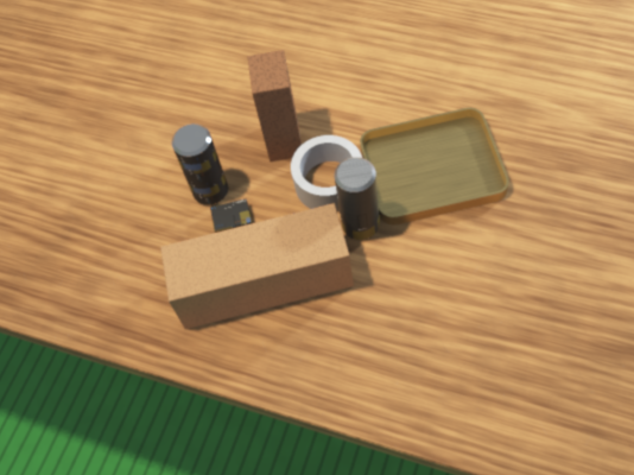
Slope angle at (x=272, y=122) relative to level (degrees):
90
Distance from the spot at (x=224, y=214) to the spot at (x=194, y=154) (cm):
11.6
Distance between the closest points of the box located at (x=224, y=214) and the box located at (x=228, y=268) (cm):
4.4
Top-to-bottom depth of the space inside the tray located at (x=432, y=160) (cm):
1.9
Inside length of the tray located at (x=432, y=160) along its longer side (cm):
18.0
